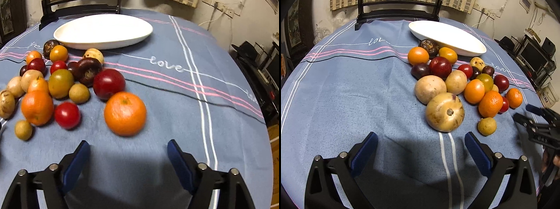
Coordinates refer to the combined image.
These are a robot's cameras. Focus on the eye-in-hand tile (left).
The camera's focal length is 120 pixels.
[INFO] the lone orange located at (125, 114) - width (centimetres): 4.3
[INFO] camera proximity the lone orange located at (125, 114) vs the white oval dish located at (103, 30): lone orange
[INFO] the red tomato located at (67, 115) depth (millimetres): 120
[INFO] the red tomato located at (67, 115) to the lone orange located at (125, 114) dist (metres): 0.062
